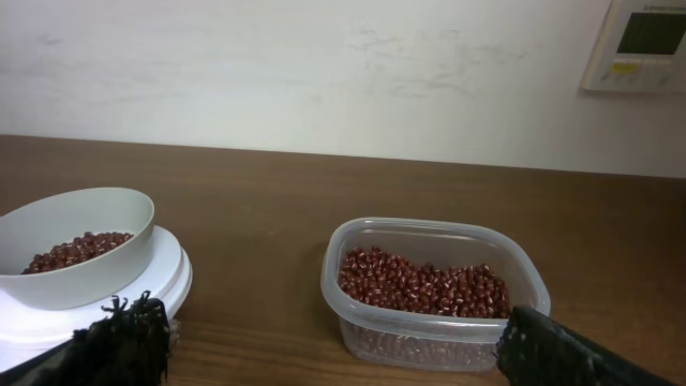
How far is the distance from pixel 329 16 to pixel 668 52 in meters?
0.485

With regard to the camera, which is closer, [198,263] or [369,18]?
[198,263]

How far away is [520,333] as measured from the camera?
0.088 m

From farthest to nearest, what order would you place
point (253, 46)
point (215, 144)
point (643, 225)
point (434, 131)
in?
point (215, 144), point (434, 131), point (253, 46), point (643, 225)

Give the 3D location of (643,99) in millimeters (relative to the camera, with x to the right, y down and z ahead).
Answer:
(470, -145, 534)

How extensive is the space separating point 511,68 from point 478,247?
361mm

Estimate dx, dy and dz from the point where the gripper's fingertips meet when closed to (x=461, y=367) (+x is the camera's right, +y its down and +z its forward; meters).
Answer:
(0.090, 0.095, 0.162)

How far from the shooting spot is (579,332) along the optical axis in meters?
0.303

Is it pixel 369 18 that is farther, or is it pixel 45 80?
pixel 45 80

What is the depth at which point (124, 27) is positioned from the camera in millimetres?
555

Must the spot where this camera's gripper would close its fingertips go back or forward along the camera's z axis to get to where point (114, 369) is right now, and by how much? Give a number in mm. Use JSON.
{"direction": "back", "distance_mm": 22}

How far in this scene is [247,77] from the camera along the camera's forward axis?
57.6 centimetres

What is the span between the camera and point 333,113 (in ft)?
1.944

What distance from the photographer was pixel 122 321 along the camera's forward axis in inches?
3.00

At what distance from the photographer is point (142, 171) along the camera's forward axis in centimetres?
54.8

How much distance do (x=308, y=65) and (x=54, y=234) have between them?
0.404 metres

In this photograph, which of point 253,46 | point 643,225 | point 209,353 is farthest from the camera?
point 253,46

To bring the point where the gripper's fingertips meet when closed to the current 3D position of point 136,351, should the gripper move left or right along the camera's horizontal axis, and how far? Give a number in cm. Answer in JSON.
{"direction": "left", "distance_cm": 4.7}

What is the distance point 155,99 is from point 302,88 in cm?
26.2

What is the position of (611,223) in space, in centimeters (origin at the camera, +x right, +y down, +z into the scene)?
(36.2, 4.1, 46.0)

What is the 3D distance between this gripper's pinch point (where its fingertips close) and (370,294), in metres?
0.186

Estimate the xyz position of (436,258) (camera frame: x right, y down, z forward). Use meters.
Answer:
(0.088, 0.060, 0.316)

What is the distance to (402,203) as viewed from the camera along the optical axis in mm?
490

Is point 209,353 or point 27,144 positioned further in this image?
point 27,144

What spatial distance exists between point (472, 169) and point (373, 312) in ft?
1.445

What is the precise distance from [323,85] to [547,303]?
1.487 feet

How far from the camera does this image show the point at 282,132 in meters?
0.616
